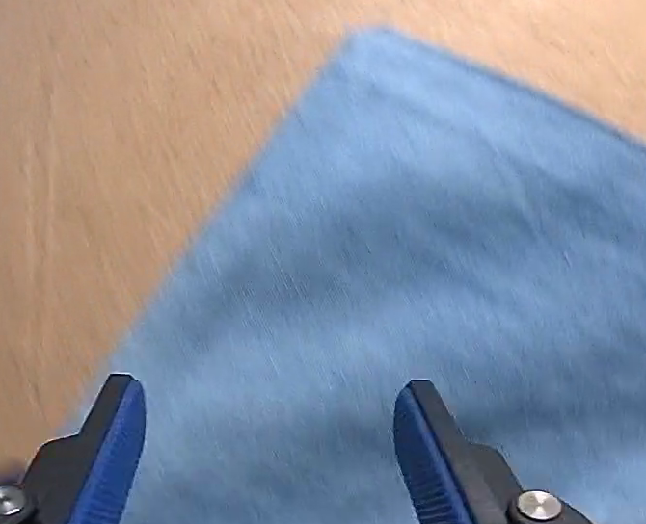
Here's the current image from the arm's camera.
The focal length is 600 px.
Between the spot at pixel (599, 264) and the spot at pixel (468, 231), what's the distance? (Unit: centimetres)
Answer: Straight line: 4 centimetres.
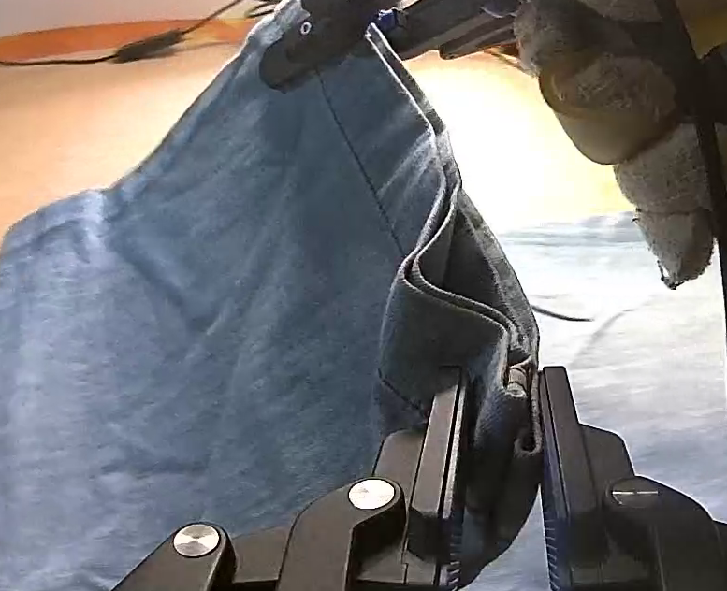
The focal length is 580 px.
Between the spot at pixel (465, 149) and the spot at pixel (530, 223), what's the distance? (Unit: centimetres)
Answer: Straight line: 9 centimetres.
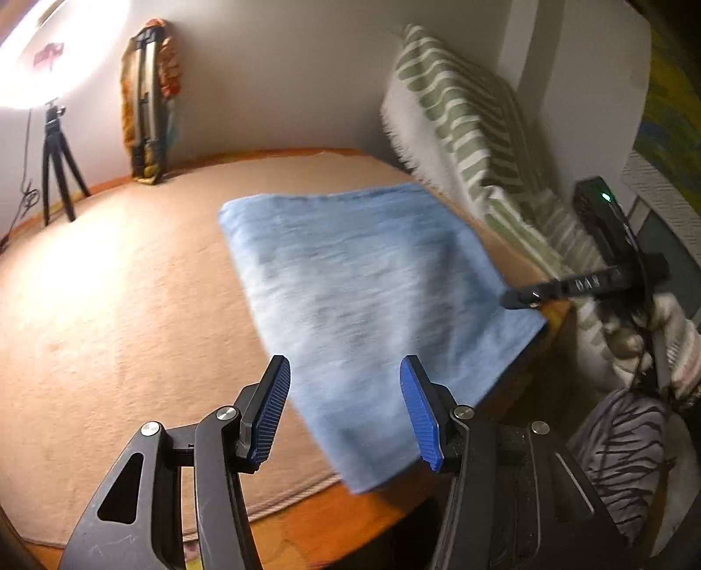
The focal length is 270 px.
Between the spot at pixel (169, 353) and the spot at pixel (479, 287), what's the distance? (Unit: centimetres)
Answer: Straight line: 25 centimetres.
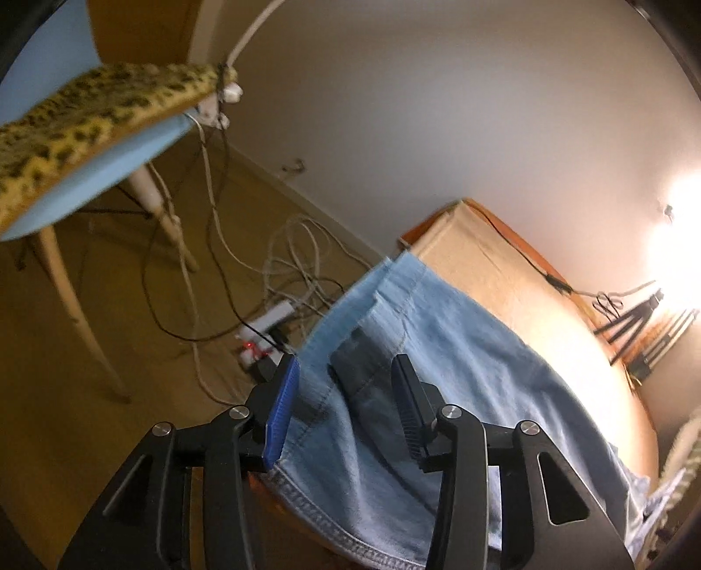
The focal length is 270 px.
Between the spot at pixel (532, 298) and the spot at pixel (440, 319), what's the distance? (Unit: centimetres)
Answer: Straight line: 22 centimetres.
